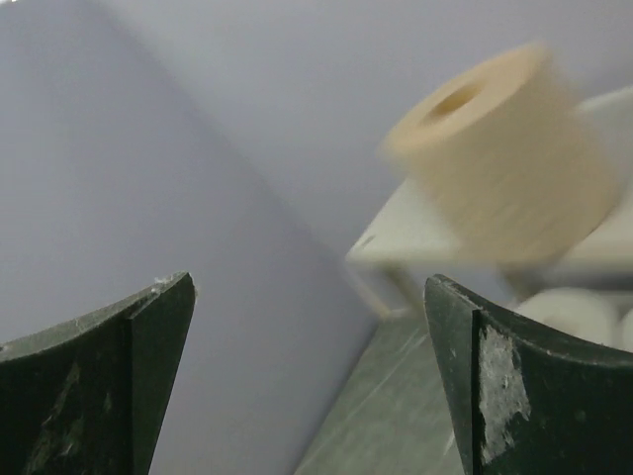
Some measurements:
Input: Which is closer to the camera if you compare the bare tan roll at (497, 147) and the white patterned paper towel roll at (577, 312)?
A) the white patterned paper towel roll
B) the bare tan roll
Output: B
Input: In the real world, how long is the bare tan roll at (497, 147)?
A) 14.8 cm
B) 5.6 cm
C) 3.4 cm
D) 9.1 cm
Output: A
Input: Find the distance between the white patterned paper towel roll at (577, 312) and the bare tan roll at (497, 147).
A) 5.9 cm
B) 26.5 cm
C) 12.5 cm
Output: B
